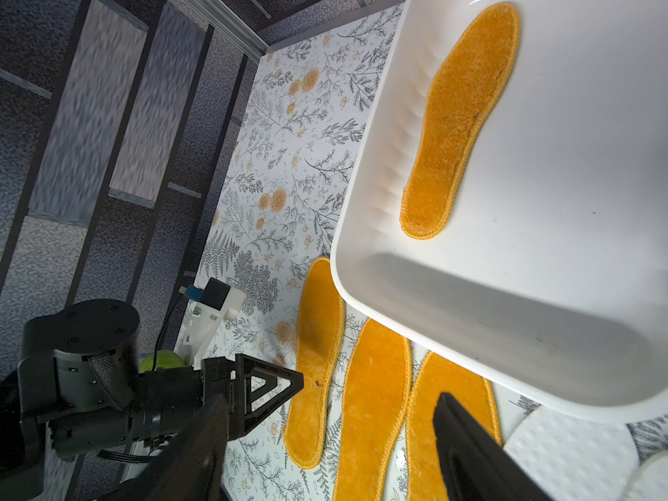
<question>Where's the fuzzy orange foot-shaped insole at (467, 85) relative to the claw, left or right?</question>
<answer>right</answer>
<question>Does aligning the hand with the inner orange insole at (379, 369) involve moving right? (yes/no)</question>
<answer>yes</answer>
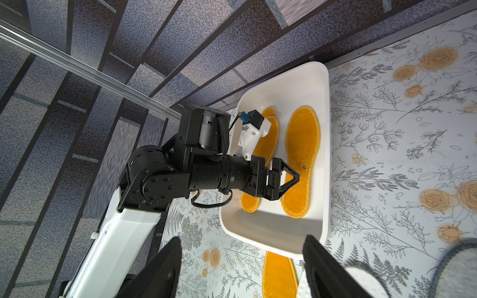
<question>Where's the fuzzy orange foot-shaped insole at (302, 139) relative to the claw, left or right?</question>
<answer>right</answer>
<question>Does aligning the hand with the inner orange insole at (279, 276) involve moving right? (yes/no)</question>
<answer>yes</answer>
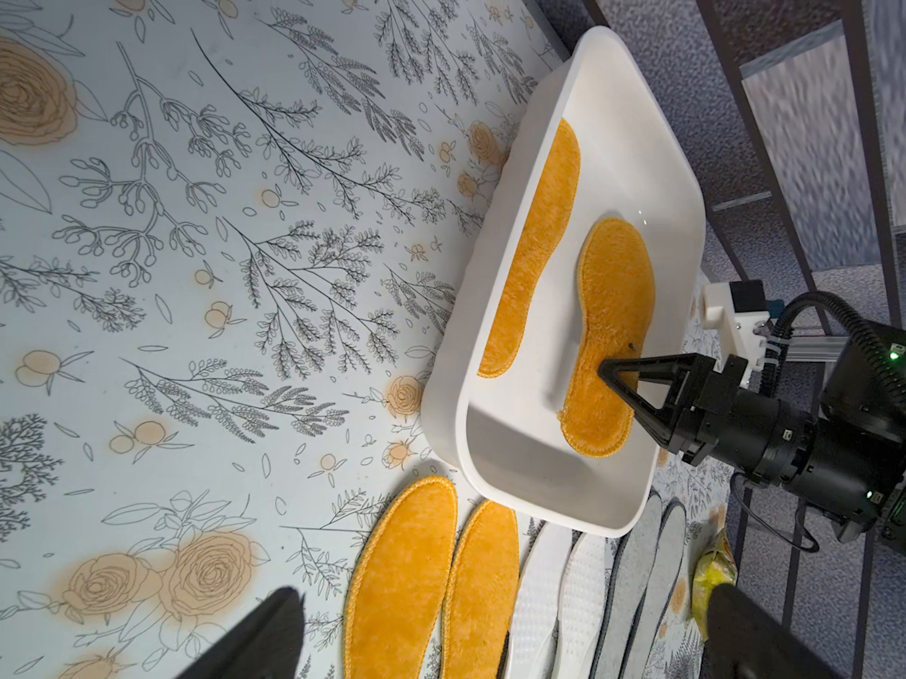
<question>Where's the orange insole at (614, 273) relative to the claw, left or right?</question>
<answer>right</answer>
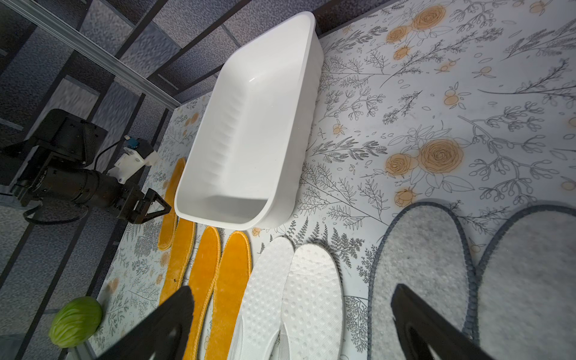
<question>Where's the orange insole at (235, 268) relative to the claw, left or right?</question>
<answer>left</answer>
